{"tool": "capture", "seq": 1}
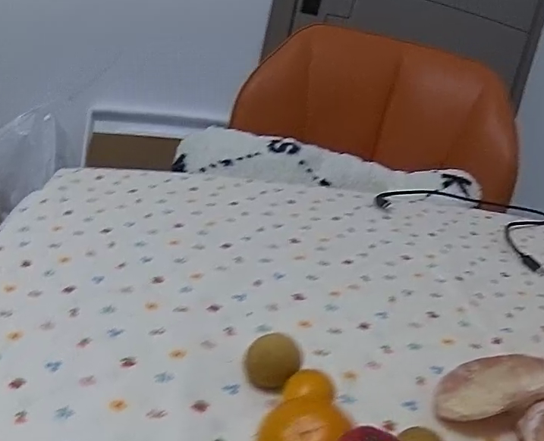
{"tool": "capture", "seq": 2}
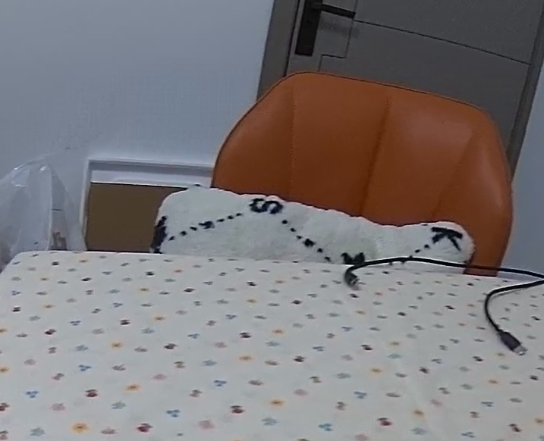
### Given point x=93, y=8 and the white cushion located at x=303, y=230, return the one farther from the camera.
It would be point x=93, y=8.

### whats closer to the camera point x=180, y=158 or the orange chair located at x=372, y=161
The orange chair located at x=372, y=161 is in front.

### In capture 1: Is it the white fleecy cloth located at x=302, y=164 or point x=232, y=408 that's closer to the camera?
It's point x=232, y=408.

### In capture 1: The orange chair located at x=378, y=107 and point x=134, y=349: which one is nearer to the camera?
That's point x=134, y=349.

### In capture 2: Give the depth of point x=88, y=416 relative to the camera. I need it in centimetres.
The camera is 29.7 cm from point x=88, y=416.

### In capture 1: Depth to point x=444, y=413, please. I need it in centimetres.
It's roughly 25.0 cm from the lens.

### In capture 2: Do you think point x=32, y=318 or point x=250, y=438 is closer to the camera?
Should be point x=250, y=438.

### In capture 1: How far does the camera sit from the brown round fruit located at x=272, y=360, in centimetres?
Close to 25.9 cm.

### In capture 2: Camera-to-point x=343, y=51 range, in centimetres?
166.4 cm.

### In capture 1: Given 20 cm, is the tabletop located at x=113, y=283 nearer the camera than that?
No

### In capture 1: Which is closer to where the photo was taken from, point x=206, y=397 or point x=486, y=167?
Point x=206, y=397 is in front.

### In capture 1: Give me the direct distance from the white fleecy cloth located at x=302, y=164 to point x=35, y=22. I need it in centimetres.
Looks like 118.7 cm.

